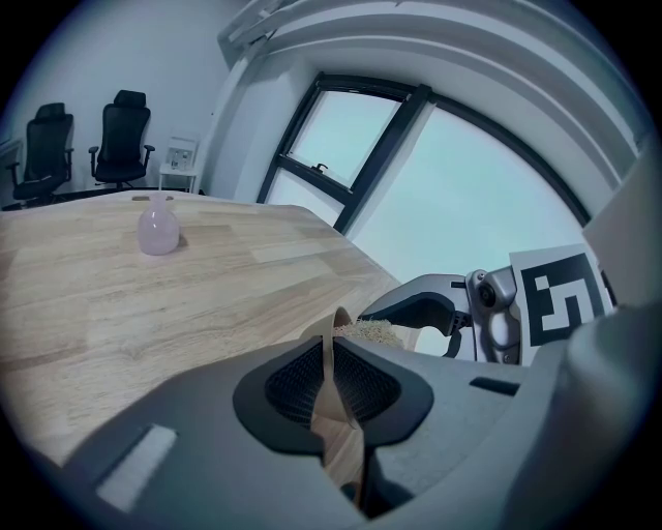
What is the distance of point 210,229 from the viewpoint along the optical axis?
0.305 meters

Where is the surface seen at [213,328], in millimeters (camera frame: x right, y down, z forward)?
(-148, 86, 164)

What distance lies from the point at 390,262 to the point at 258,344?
3.079 feet

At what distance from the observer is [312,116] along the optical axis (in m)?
1.082

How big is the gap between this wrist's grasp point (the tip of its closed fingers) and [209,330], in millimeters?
169

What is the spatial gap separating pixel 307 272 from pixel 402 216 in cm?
78.8

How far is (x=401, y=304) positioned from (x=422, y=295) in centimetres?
2.1

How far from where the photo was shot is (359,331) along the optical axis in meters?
0.136

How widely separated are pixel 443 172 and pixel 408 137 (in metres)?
0.310

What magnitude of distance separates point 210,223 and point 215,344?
301 mm

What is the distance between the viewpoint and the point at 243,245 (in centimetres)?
32.4

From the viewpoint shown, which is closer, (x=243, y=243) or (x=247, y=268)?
(x=247, y=268)

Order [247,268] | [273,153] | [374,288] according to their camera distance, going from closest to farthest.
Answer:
[247,268] < [374,288] < [273,153]

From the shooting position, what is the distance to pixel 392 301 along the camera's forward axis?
142mm

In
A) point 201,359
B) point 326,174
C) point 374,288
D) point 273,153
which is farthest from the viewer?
point 273,153

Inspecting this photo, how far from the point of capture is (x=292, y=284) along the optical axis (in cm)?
30.7

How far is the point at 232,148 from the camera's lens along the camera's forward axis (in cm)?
121.7

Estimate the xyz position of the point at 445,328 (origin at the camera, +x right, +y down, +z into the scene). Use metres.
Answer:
(0.115, 0.067, 0.127)

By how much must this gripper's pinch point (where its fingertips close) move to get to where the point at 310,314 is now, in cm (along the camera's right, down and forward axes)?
(-4.1, 4.1, 15.9)

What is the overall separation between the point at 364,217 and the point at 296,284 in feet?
2.769

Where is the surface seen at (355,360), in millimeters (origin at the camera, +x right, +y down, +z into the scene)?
(16, 60, 84)

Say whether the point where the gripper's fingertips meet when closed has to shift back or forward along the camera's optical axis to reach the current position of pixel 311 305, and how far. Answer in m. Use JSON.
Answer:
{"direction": "forward", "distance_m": 0.176}

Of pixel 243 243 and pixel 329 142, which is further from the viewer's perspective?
pixel 329 142

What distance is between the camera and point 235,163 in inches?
47.18

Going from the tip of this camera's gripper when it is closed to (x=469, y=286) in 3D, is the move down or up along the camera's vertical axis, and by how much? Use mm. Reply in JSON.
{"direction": "up", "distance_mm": 32}

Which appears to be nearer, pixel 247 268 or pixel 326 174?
pixel 247 268

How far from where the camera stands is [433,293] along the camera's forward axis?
122 millimetres
